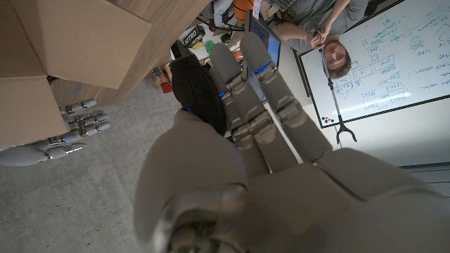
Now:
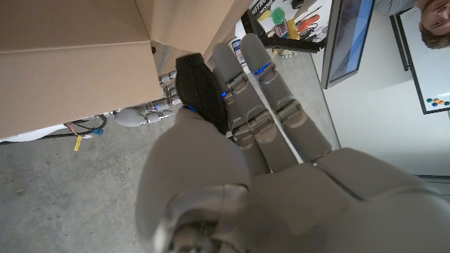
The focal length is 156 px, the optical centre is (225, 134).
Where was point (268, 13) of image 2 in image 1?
[200, 44]
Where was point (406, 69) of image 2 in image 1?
[308, 96]
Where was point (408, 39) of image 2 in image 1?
[307, 73]
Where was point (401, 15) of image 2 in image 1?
[301, 56]
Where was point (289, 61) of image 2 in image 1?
hidden
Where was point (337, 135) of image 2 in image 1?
hidden
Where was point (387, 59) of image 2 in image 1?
[296, 87]
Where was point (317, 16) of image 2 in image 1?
hidden
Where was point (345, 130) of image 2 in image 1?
hidden
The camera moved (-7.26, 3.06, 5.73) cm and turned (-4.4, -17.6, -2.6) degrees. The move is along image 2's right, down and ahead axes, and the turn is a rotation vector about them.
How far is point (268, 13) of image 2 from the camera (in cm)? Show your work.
In image 1: (200, 44)
Lens distortion: small, but non-square pixels can throw off triangulation
Depth ≈ 85.4 cm
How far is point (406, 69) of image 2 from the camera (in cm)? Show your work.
In image 1: (308, 96)
Lens distortion: small, but non-square pixels can throw off triangulation
Depth ≈ 130.6 cm
